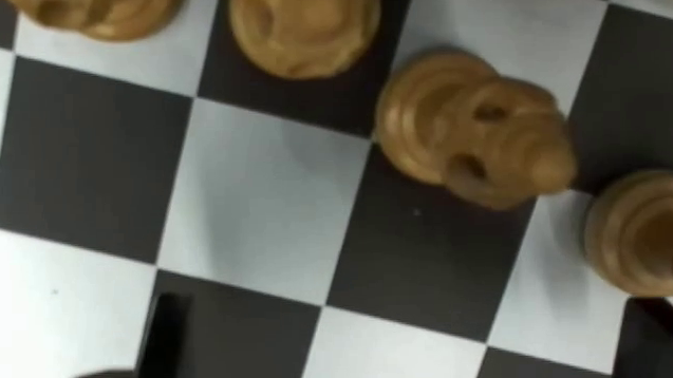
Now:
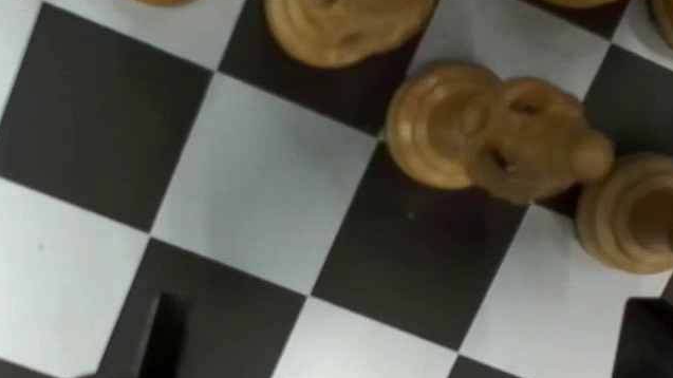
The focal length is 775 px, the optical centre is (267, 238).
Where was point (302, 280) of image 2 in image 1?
[315, 291]
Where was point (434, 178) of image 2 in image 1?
[430, 176]
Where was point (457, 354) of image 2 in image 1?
[486, 345]
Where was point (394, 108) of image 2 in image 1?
[381, 108]
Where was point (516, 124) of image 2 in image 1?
[480, 133]
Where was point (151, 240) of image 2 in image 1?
[159, 271]
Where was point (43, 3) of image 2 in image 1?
[16, 57]
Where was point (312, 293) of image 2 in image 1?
[326, 302]
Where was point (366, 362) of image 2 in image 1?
[391, 365]
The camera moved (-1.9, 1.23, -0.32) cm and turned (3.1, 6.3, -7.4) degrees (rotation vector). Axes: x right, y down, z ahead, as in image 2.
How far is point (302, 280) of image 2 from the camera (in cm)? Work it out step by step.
Match in image 1: (315, 291)
Lens distortion: small
Corrected for the turn = (315, 291) rotated by (-3.1, -6.3, 7.4) degrees = (220, 333)
Disparity in x = 220 - 302 = -82 px
Pixels from centre = 220 - 267 = -47 px
Depth = (focal length * move right - pixels from centre * move ahead) / disparity = (775 * (-1.9) - (-47) * (-0.32)) / (-82) = (-1472.5 - 15.04) / (-82) = -1487.54 / (-82) = 18.1 cm
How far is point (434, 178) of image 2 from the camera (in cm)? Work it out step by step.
Match in image 1: (430, 176)
Lens distortion: small
Corrected for the turn = (430, 176) rotated by (-3.1, -6.3, 7.4) degrees = (346, 234)
Disparity in x = 346 - 434 = -88 px
Pixels from centre = 346 - 267 = 79 px
Depth = (focal length * move right - pixels from centre * move ahead) / disparity = (775 * (-1.9) - 79 * (-0.32)) / (-88) = (-1472.5 - (-25.28)) / (-88) = -1447.22 / (-88) = 16.4 cm
